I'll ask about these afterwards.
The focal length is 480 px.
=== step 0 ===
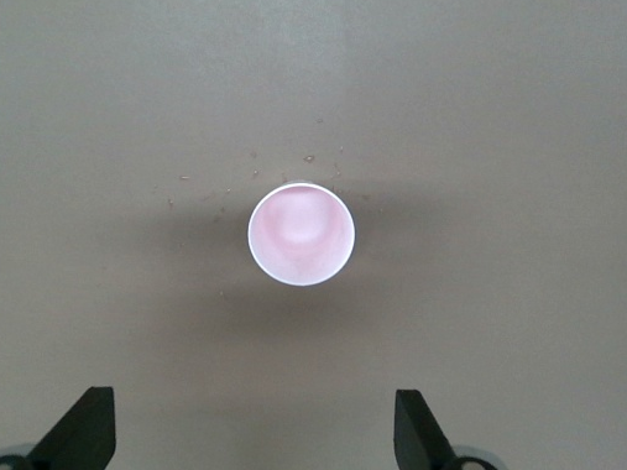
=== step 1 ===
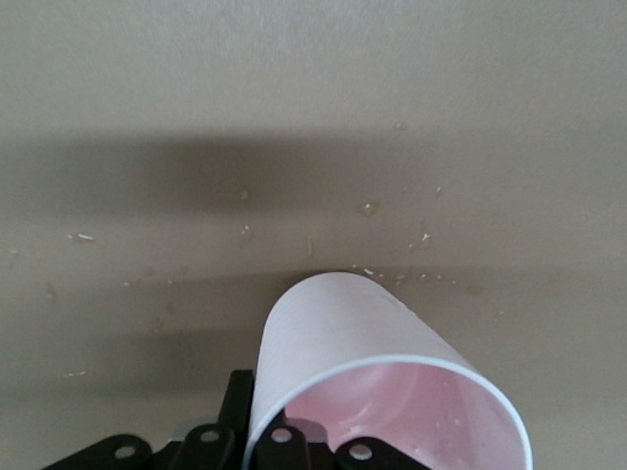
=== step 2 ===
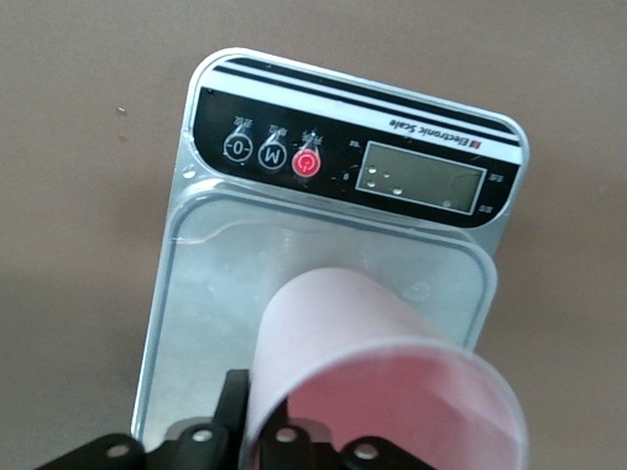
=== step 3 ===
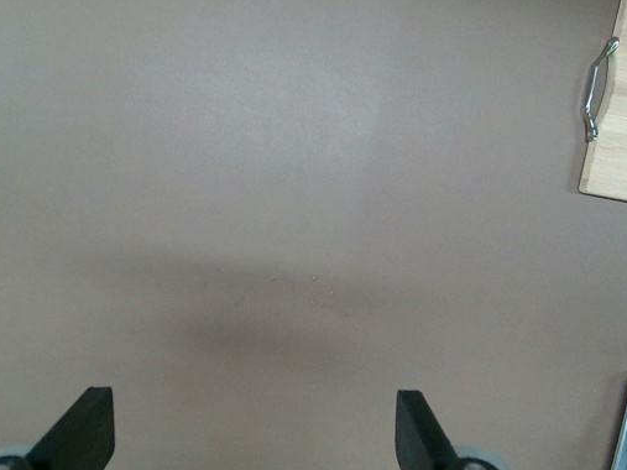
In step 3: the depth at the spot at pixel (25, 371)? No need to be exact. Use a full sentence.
The z-distance from the camera to the spot at pixel (25, 371) is 22 inches.
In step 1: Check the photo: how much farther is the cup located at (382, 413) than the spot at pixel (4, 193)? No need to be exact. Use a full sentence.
The front-to-back separation from the spot at pixel (4, 193) back to the cup located at (382, 413) is 1 inch.
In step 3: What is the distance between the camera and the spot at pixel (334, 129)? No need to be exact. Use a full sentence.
The photo places the spot at pixel (334, 129) at a depth of 22 inches.
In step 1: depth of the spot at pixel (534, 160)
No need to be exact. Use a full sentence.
The distance between the camera and the spot at pixel (534, 160) comes out to 8 inches.
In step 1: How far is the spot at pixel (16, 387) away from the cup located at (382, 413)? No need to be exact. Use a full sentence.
The cup located at (382, 413) lies at a distance from the spot at pixel (16, 387) of about 6 inches.
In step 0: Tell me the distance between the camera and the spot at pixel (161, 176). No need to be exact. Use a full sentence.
The spot at pixel (161, 176) is at a depth of 16 inches.
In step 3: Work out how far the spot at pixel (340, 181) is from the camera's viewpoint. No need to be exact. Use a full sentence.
Judging by eye, the spot at pixel (340, 181) is 22 inches from the camera.
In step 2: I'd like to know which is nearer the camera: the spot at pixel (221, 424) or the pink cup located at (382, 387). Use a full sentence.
Between the spot at pixel (221, 424) and the pink cup located at (382, 387), the one that comes first in depth is the spot at pixel (221, 424).
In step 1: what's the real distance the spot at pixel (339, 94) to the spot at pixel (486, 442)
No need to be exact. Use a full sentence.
The real-world distance between the spot at pixel (339, 94) and the spot at pixel (486, 442) is approximately 5 inches.
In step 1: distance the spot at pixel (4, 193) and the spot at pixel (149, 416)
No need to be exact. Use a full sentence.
A string stretched from the spot at pixel (4, 193) to the spot at pixel (149, 416) would measure 4 inches.
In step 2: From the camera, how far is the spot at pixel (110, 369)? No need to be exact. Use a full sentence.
The distance between the camera and the spot at pixel (110, 369) comes out to 10 inches.
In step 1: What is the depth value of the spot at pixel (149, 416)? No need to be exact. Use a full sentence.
Along the camera's viewing axis, the spot at pixel (149, 416) is 8 inches out.
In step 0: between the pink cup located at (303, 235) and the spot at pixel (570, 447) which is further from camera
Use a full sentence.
Comparing the pink cup located at (303, 235) with the spot at pixel (570, 447), the object at greater depth is the spot at pixel (570, 447).
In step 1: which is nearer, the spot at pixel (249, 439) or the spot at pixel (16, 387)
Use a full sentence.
Comparing how far the spot at pixel (249, 439) and the spot at pixel (16, 387) are from the camera, the nearer is the spot at pixel (249, 439).
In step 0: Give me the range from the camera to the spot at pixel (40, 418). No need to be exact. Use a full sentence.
The range from the camera to the spot at pixel (40, 418) is 18 inches.
